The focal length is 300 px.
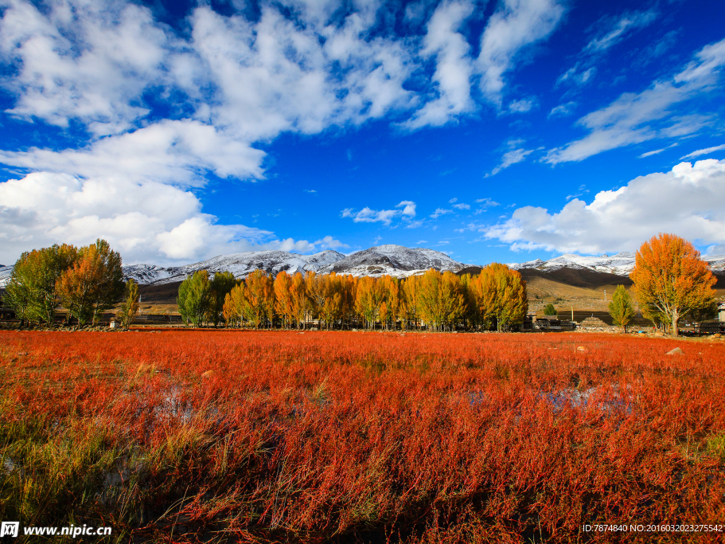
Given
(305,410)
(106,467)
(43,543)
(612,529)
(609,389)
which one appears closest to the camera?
(43,543)

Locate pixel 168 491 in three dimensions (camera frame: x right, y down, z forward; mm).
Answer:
(-2154, 2430, 3264)

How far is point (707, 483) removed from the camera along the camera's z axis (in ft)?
13.6

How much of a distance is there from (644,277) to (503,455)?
4489 centimetres

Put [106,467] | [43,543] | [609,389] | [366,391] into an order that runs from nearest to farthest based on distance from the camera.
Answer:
[43,543] → [106,467] → [366,391] → [609,389]

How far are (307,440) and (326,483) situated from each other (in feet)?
3.08

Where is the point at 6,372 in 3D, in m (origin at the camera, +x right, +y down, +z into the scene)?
(-10.18, 2.89, 8.26)

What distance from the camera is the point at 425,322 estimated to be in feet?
175

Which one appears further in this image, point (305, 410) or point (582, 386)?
point (582, 386)

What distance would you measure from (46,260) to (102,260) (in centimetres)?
615

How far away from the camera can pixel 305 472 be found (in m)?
3.54

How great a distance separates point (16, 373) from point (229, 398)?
707 centimetres

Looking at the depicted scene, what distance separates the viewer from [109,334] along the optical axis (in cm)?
2587

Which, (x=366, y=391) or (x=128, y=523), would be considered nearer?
(x=128, y=523)

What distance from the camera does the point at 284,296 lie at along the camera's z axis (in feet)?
171

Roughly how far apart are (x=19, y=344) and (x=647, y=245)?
54343mm

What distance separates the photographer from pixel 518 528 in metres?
3.07

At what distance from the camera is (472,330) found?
52234mm

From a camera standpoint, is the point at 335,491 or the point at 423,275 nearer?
the point at 335,491

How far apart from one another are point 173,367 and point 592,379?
542 inches

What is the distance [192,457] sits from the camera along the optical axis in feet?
12.4

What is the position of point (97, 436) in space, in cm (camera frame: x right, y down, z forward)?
(-362, 225, 399)

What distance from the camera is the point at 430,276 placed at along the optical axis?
5065cm
